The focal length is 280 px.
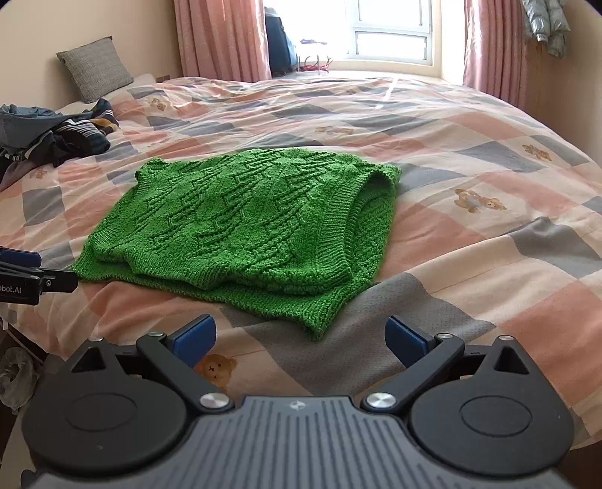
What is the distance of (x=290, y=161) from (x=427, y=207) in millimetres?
186

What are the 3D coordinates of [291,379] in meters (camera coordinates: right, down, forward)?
(-0.007, 0.091, 0.190)

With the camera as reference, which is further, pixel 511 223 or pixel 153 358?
pixel 511 223

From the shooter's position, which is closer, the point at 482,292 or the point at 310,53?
the point at 482,292

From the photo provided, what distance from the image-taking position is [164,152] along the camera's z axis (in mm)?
591

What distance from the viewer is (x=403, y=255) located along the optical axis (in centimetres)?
26.1

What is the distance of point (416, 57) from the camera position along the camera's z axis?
6.775 feet

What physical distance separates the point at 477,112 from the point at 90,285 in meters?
0.85

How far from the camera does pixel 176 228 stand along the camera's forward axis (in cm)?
30.5

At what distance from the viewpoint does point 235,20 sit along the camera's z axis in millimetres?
1435

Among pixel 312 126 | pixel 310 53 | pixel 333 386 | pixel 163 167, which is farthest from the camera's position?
pixel 310 53

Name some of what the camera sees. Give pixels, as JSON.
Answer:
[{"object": "window", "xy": [391, 29]}]

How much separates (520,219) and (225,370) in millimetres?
370

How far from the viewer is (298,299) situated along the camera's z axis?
22.1 cm

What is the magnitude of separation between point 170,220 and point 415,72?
277.8 centimetres

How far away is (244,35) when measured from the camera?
1.51m

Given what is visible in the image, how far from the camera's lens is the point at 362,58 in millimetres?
2208

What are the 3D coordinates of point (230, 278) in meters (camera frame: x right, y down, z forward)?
(-0.059, 0.020, 0.233)
